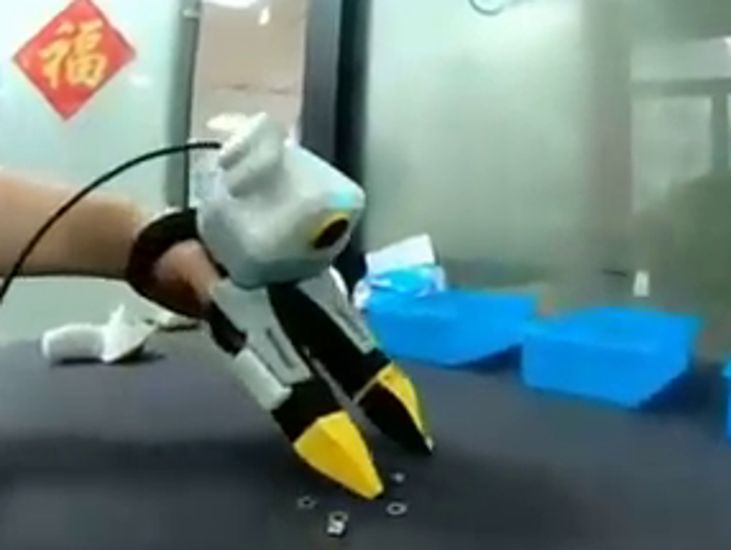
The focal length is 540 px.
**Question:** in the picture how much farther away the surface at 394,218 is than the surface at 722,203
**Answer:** 17.8 in

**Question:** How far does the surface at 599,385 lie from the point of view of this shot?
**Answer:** 15.1 in

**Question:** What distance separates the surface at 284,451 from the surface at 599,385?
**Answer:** 9.5 in

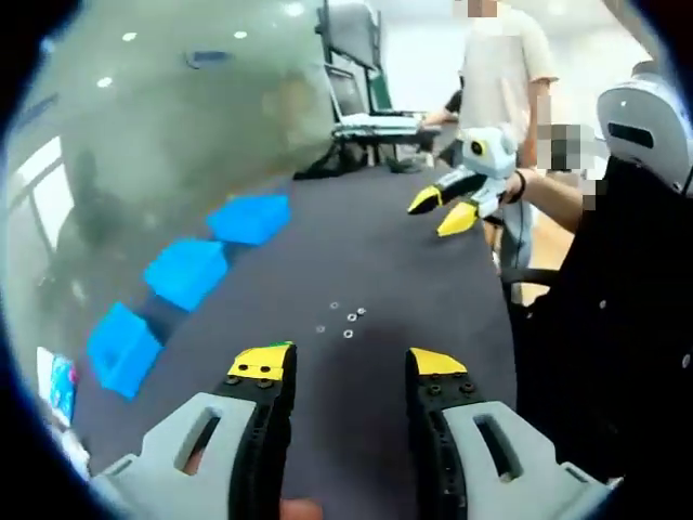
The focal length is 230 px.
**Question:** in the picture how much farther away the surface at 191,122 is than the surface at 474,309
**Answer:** 8.6 in

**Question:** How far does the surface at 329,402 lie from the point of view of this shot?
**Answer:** 6.8 in

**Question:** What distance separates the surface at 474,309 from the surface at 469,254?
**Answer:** 4.2 in

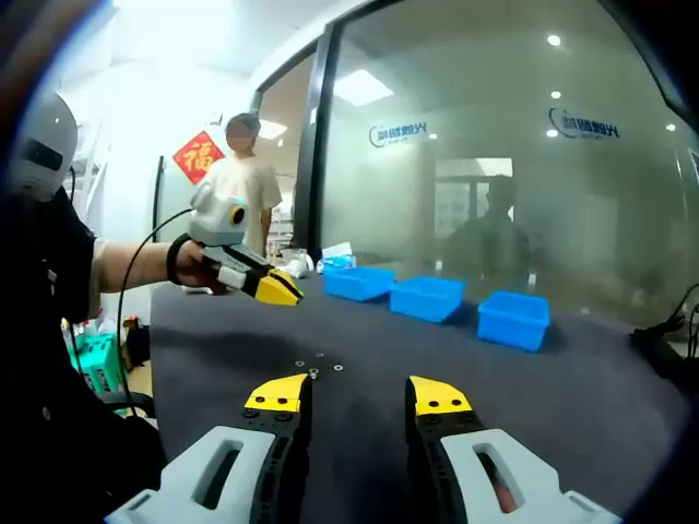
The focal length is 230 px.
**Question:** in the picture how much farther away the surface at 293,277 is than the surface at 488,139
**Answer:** 8.7 in

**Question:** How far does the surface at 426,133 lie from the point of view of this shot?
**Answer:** 25.3 in

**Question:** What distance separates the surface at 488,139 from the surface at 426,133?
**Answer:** 8.3 in

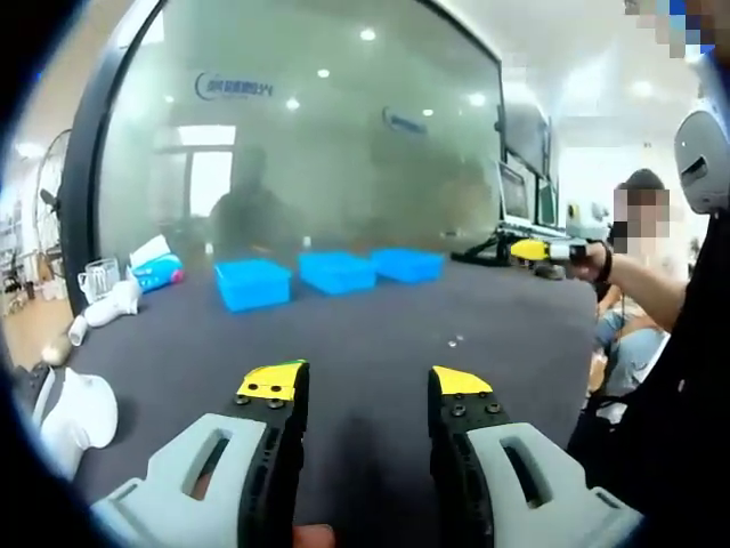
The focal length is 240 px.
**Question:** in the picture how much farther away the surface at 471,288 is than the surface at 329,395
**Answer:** 13.0 in

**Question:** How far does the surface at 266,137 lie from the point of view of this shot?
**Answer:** 22.0 in

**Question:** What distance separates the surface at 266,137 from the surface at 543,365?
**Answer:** 30.0 in

